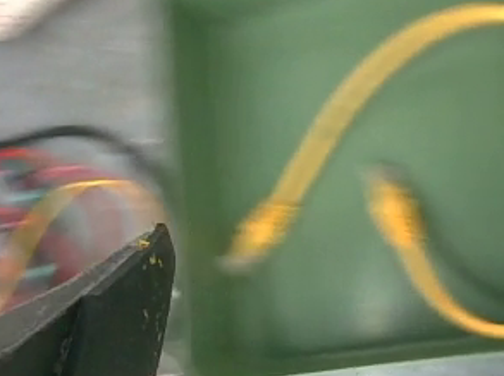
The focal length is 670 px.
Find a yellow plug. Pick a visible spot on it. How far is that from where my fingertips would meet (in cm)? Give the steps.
Where the fingertips would meet: at (344, 248), depth: about 14.9 cm
Yellow plug: at (393, 205), depth: about 31.7 cm
Forward = object depth - fingertip depth = 31.7 - 14.9 = 16.8 cm
Right of the fingertips: about 2.1 cm
Down from the fingertips: about 0.3 cm
Total distance = sqrt(forward^2 + right^2 + down^2) = sqrt(16.8^2 + 2.1^2 + 0.3^2) = 16.9 cm
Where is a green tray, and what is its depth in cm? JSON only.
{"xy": [270, 24], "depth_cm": 37.7}
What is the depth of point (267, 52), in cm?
37.5
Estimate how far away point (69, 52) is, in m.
0.435
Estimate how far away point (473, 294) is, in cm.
30.9
